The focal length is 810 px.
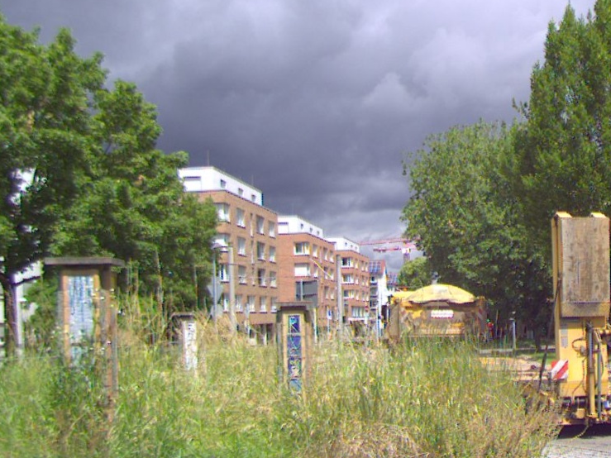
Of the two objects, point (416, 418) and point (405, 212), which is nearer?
point (416, 418)

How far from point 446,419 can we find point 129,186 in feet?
92.6

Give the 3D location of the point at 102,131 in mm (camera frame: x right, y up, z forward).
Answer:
(-8877, 4107, 39944)

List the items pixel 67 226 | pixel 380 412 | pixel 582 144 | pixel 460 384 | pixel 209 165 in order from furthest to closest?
pixel 209 165
pixel 67 226
pixel 582 144
pixel 460 384
pixel 380 412

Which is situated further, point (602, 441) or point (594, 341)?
point (594, 341)

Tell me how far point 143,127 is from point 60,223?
8498mm

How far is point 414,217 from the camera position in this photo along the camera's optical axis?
74.5m

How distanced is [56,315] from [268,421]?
1.51 meters

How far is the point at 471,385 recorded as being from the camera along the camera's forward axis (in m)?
6.29

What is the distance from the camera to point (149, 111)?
36274mm

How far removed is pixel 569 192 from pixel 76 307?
15.2m

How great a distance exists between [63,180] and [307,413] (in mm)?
27777

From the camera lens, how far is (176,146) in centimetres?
3662

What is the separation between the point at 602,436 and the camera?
1123 cm

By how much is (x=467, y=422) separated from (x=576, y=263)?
7048 mm

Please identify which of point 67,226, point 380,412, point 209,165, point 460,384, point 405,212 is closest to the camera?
point 380,412

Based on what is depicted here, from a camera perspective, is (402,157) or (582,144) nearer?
(582,144)

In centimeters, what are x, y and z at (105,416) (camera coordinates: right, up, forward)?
(-102, -95, 449)

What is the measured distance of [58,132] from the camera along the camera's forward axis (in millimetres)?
30067

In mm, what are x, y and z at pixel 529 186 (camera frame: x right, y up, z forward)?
(5495, 1043, 19527)

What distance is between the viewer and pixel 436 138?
241ft

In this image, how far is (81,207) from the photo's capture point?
2955cm

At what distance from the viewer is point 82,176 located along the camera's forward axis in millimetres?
30722
